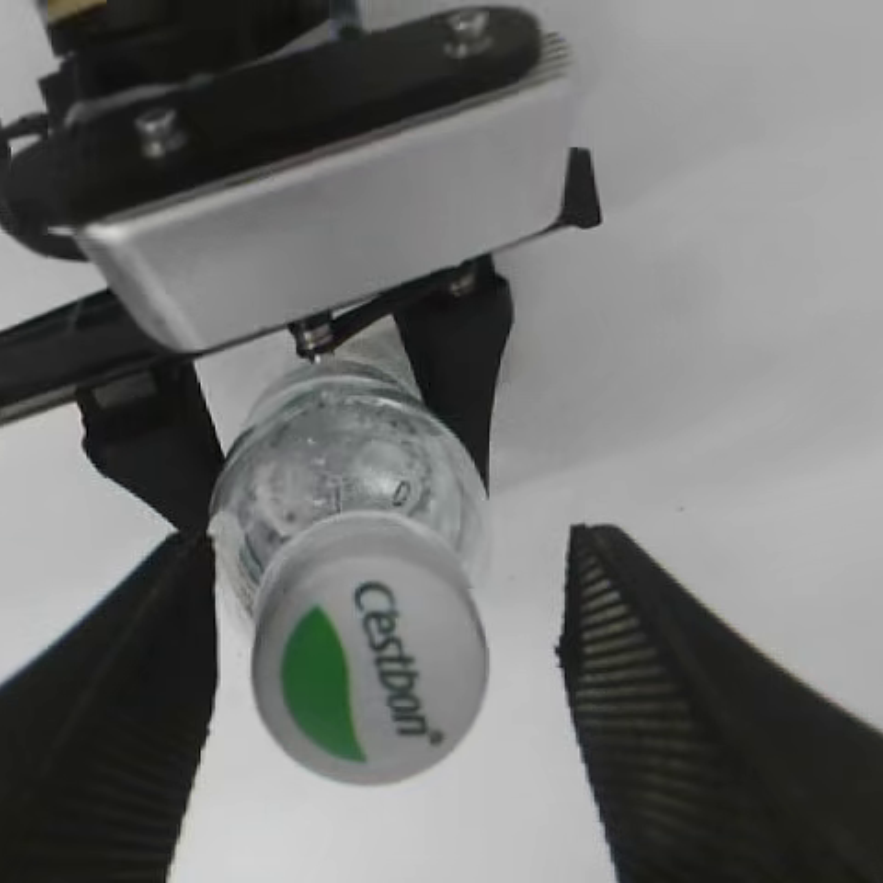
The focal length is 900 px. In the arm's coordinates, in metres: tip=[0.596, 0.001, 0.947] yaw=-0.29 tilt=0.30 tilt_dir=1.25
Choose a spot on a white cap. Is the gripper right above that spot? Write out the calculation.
White cap: at (368, 672)
Spot straight below the gripper: (396, 597)
Gap right in the picture ≈ -0.004 m
Gap up in the picture ≈ -0.005 m
Picture right, in the arm's axes = (cos(yaw), sin(yaw)) = (cos(-0.29), sin(-0.29)) = (0.958, -0.286)
Picture up, in the arm's axes = (-sin(yaw), cos(yaw)) = (0.286, 0.958)
Move = gap right × picture right + gap up × picture up = -0.004 × (0.958, -0.286) + (-0.005) × (0.286, 0.958) = (-0.005, -0.004) m
New position = tip + move = (0.596, 0.001) + (-0.005, -0.004) = (0.591, -0.003) m
Length of the move = √((-0.005)² + (-0.004)²) = 0.006 m
Lined up (within 0.02 m)? 0.006 < 0.02, so yes
